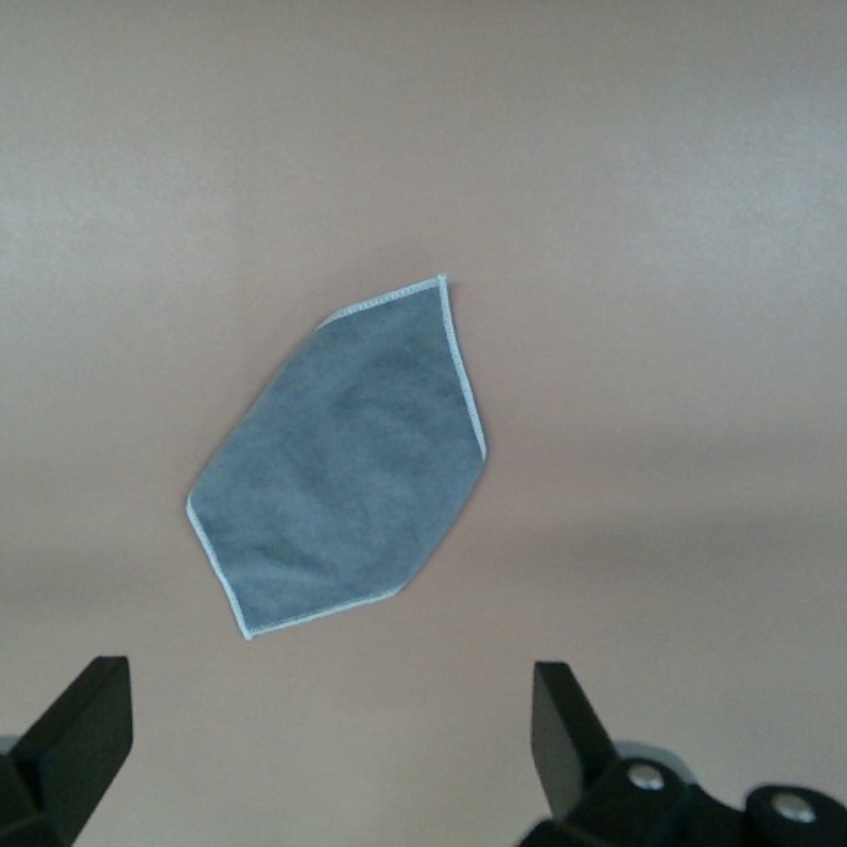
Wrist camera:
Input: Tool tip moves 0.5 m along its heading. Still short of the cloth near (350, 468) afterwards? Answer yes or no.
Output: no
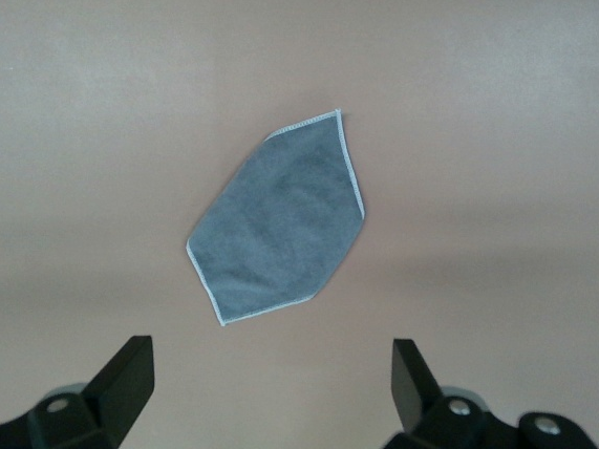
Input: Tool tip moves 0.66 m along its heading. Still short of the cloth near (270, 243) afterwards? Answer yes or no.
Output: no
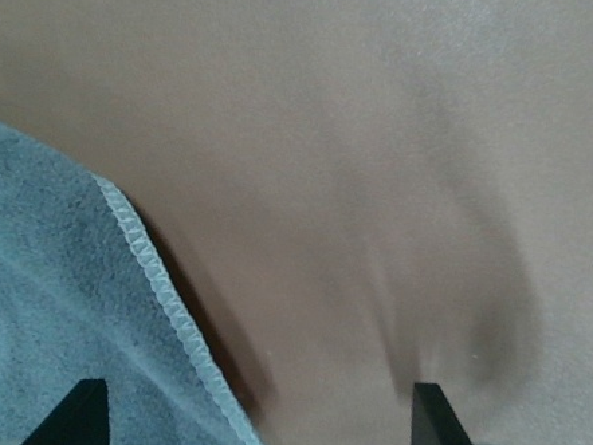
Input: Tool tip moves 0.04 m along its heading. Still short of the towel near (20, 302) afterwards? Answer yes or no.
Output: no
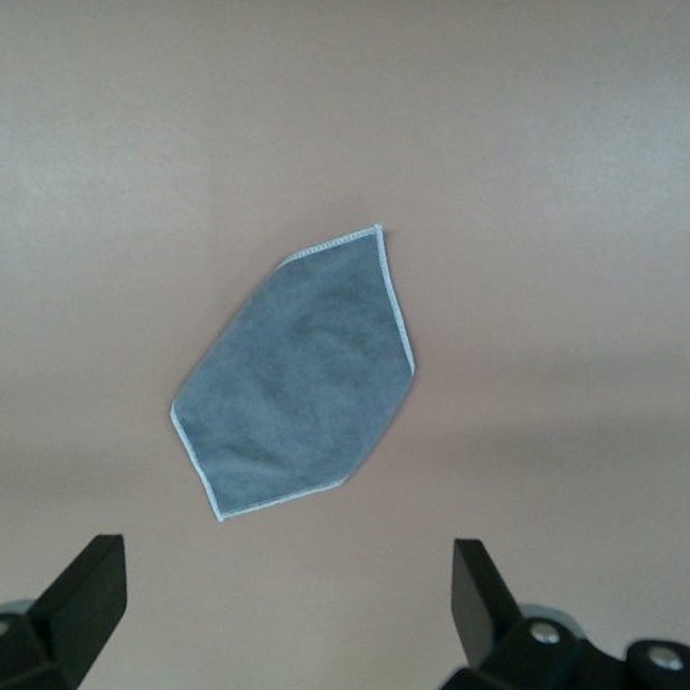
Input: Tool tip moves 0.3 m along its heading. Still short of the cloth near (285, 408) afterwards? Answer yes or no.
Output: yes
